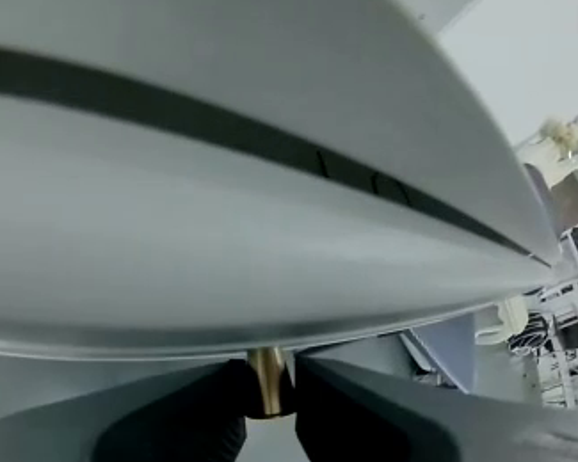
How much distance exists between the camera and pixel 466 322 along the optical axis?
2.504 ft

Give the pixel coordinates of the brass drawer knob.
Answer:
(265, 379)

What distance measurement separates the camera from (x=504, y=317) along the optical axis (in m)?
1.232

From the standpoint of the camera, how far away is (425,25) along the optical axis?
0.362 m

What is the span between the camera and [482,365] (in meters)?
1.532

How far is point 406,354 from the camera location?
3.450 feet
